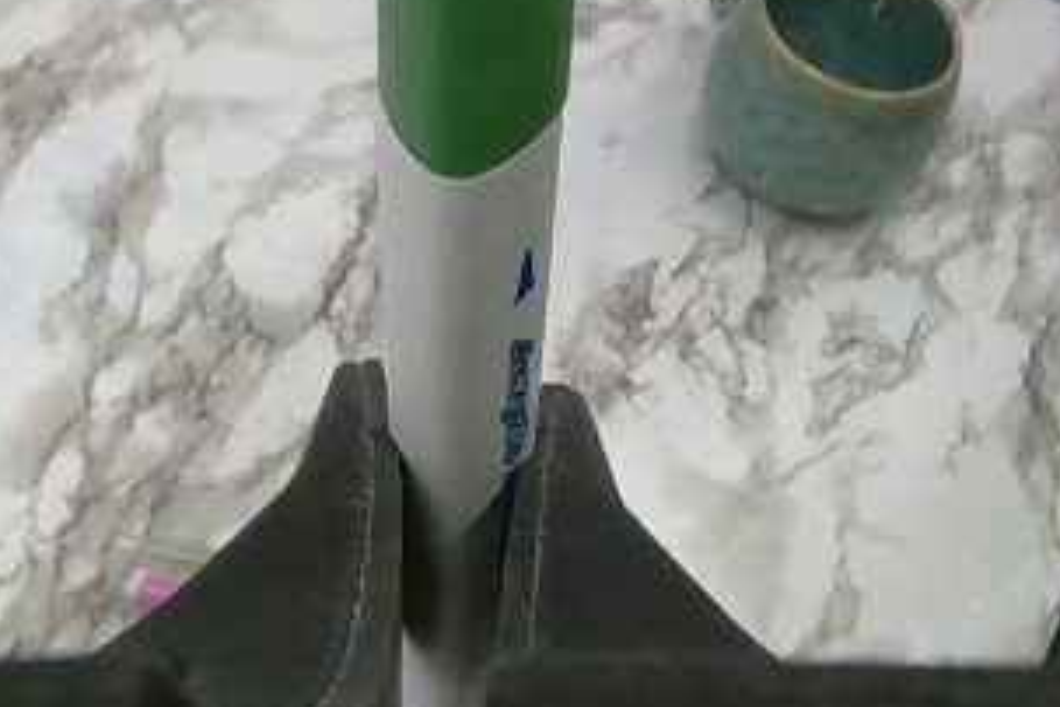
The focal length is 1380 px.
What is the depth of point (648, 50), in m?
0.666
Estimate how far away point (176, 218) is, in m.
0.558
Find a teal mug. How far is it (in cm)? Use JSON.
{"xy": [827, 26], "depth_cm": 61.6}
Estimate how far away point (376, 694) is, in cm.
7.1
